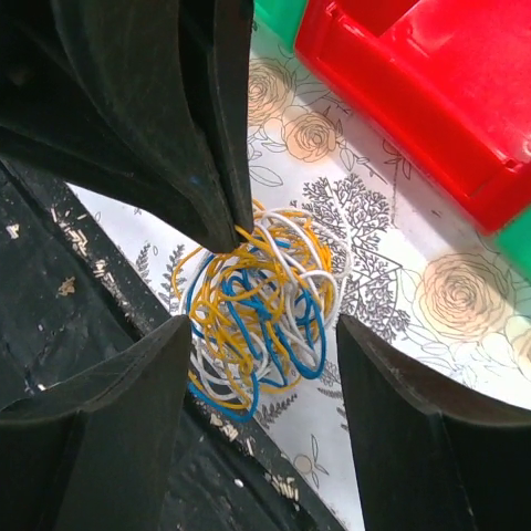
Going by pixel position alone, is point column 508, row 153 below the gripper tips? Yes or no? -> No.
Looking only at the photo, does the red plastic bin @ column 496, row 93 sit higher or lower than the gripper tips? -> In the photo, the red plastic bin @ column 496, row 93 appears higher than the gripper tips.
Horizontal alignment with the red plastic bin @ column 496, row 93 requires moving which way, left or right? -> Right, that's it.
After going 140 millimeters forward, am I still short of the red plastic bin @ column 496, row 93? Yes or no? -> No.
